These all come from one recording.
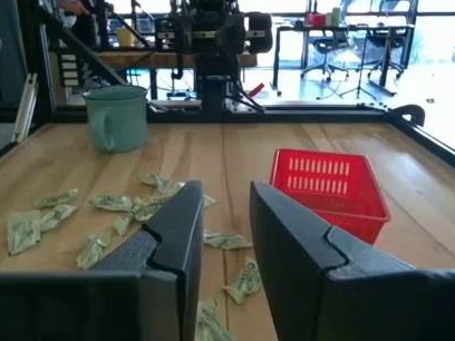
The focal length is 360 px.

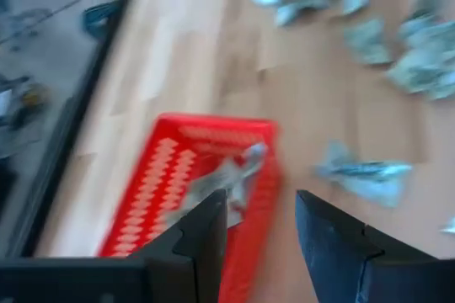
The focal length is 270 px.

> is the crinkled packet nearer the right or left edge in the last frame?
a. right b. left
a
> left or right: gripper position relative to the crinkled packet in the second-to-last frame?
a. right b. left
a
